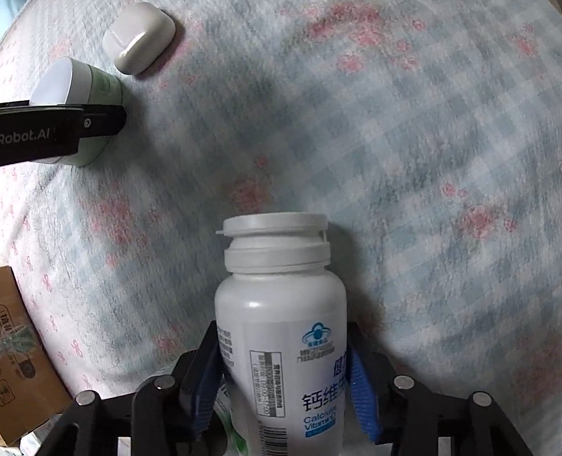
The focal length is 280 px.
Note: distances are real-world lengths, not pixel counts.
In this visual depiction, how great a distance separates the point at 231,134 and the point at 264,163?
0.021m

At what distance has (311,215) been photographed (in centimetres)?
8.9

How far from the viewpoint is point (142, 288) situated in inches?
5.36

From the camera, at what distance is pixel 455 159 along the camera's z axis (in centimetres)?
9.0

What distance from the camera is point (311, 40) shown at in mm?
103

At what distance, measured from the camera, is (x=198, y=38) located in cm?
12.1

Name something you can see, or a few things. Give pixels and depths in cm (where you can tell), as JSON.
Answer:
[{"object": "cardboard box", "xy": [2, 352]}, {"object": "earbud case", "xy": [140, 38], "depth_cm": 11.5}, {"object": "white calcium vitamin bottle", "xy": [282, 348], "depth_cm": 8.0}, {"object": "jar", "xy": [70, 87], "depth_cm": 10.3}]

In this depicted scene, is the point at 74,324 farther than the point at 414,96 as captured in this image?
Yes

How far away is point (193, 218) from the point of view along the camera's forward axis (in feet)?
0.409

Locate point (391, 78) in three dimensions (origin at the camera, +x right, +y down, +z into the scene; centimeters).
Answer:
(4.5, -6.2, 9.5)

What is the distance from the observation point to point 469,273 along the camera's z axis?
0.091m

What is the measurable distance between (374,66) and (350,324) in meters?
0.109

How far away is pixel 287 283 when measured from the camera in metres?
0.084

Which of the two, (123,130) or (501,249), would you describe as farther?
(123,130)

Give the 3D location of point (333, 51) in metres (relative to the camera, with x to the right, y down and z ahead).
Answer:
(0.023, -0.077, 0.101)

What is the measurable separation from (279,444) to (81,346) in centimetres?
19.6

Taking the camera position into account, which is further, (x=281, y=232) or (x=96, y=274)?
(x=96, y=274)

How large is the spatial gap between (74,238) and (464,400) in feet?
0.786
